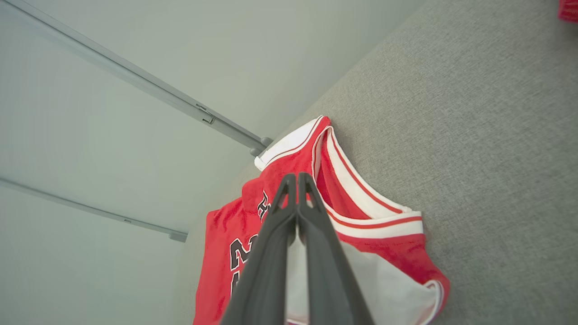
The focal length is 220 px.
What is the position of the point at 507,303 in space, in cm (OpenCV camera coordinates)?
(12.7, 8.1, 12.1)

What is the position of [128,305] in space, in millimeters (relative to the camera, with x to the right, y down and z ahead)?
(-762, 688, 1037)

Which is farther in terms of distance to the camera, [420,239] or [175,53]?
[175,53]

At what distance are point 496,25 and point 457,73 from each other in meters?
0.054

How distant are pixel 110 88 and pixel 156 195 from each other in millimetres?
582

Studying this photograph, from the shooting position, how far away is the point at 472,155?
0.530 feet

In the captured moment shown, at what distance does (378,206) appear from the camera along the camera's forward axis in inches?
7.81

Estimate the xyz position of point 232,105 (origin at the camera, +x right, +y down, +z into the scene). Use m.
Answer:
(-0.182, -0.185, 0.729)

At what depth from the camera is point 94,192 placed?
40.68 inches

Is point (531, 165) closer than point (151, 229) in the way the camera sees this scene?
Yes

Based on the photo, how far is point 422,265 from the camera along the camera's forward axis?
15.4 cm

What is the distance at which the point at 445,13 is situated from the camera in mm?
243

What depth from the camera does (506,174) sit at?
14.2cm

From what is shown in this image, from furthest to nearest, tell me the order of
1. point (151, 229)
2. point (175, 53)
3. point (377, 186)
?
point (151, 229) > point (175, 53) > point (377, 186)

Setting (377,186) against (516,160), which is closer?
(516,160)

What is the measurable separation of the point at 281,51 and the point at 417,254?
58.4 centimetres

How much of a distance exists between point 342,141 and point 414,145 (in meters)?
0.092

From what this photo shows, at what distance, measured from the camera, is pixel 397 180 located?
0.657 feet

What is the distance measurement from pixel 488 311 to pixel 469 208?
0.204ft

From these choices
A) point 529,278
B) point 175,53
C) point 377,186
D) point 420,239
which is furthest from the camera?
point 175,53

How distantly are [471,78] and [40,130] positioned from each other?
1.129 meters

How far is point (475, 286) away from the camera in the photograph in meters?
0.134

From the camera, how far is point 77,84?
632 millimetres
